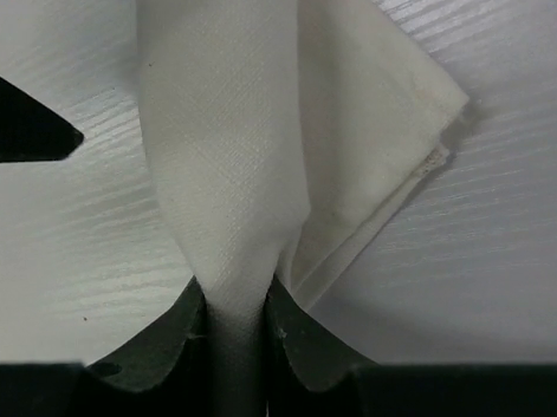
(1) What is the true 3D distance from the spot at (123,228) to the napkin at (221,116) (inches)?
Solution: ~3 in
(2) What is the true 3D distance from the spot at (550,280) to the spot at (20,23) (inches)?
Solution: ~9 in
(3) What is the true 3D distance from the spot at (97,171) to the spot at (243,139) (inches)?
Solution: ~4 in
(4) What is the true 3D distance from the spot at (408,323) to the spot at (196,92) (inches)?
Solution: ~4 in
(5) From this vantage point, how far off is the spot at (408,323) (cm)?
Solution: That's 14 cm.
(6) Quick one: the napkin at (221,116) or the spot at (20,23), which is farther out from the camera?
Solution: The spot at (20,23) is more distant.
